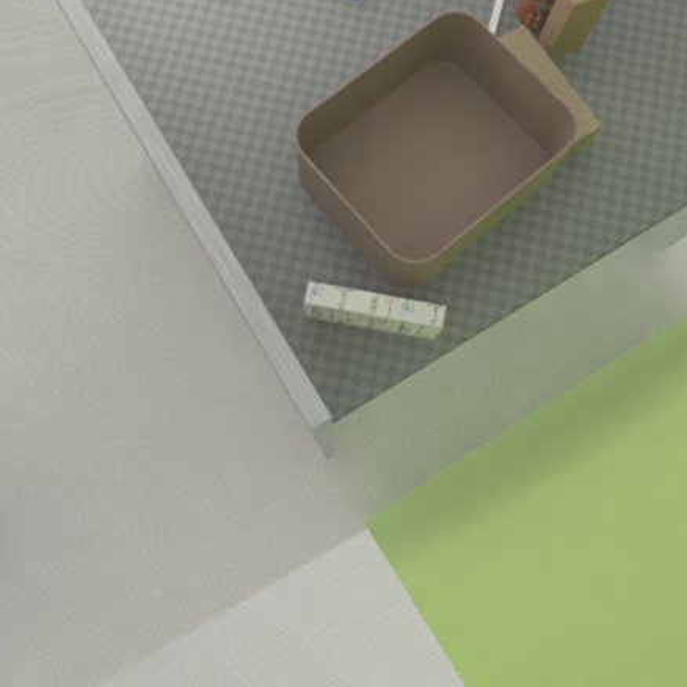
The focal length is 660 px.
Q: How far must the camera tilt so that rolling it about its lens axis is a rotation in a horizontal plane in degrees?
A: Approx. 11°.
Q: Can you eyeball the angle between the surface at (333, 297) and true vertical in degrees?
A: Approx. 90°.
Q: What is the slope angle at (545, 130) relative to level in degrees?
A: Approx. 90°.
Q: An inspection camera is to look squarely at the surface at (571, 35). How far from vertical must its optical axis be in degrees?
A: Approx. 90°.
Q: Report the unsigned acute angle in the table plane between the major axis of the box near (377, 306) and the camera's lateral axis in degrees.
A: Approx. 10°.
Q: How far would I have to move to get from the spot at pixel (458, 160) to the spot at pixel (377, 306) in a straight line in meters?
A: Approx. 0.246 m.
